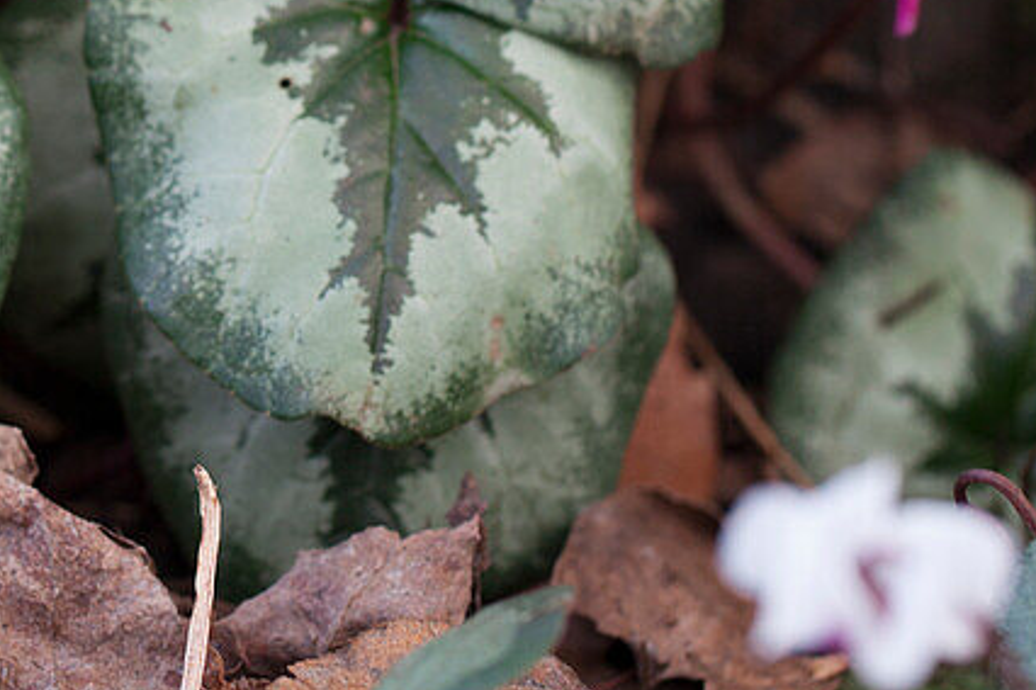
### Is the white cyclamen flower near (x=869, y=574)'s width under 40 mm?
yes

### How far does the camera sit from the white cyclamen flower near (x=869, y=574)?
235 mm

